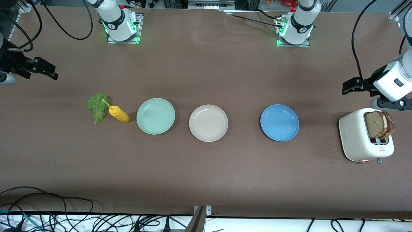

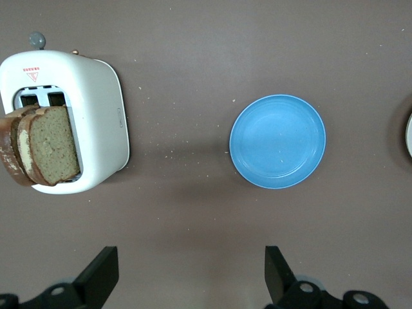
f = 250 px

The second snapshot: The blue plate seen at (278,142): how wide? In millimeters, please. To fit around the blue plate seen at (278,142), the fingers should spread 201 mm.
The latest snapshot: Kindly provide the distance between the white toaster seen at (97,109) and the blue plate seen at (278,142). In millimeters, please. Between the white toaster seen at (97,109) and the blue plate seen at (278,142), the distance is 359 mm.
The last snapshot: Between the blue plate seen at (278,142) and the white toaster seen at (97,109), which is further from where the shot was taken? Between the white toaster seen at (97,109) and the blue plate seen at (278,142), the more distant from the lens is the blue plate.
